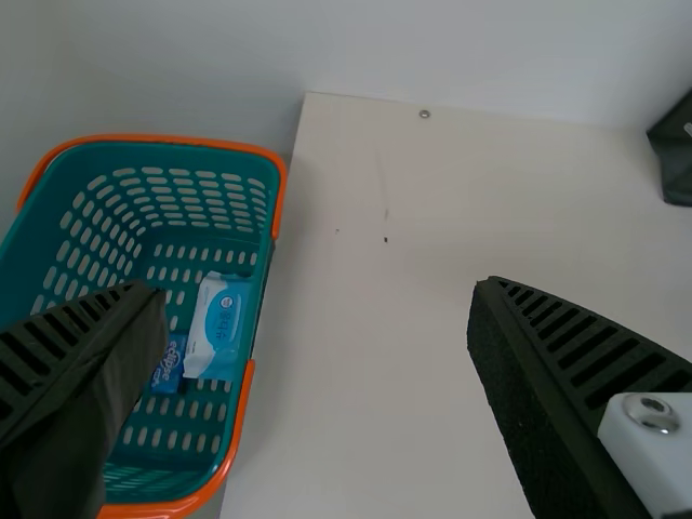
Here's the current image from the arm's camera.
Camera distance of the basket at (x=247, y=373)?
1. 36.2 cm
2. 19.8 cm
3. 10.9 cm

1

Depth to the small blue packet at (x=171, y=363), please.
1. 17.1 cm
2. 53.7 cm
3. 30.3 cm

2

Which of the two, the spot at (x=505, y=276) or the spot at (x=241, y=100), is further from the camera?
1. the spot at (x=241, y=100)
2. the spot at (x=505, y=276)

1

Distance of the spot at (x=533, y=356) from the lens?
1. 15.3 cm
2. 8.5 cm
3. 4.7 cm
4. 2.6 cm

2

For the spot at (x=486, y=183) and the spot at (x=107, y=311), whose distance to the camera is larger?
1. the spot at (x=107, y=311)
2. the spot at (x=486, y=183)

2

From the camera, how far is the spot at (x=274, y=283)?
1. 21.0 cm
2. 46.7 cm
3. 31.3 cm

2

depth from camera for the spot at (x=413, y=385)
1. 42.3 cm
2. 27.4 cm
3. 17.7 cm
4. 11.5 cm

1

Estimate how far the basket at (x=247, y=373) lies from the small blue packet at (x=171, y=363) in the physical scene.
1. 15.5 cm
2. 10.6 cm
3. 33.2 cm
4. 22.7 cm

4

